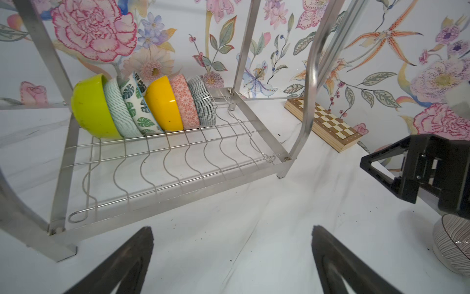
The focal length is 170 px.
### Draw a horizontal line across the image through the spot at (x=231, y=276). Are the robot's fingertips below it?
no

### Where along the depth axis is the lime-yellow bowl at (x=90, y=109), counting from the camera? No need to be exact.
26 cm

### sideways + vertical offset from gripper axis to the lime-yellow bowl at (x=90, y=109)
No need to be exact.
left 22 cm / up 2 cm

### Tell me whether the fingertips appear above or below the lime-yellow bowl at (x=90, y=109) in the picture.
below

